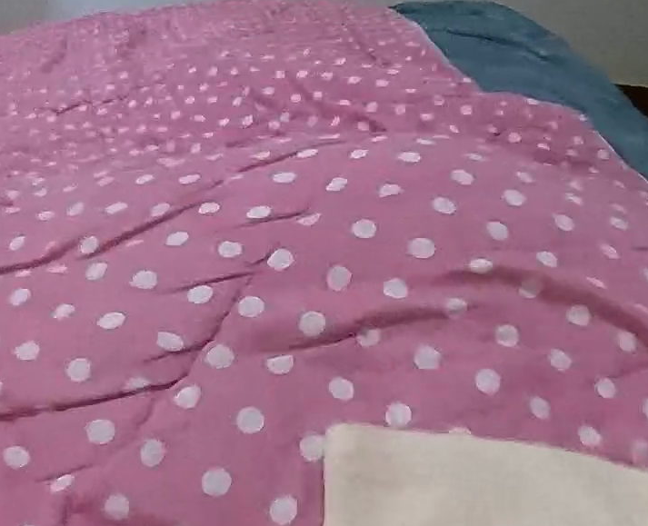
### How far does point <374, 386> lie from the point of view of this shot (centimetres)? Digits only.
24.7

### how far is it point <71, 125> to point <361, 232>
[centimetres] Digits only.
42.0

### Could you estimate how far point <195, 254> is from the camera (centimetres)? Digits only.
27.4

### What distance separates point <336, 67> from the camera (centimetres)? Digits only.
59.2

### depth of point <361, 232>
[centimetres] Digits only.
27.7

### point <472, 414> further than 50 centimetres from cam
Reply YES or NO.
NO.

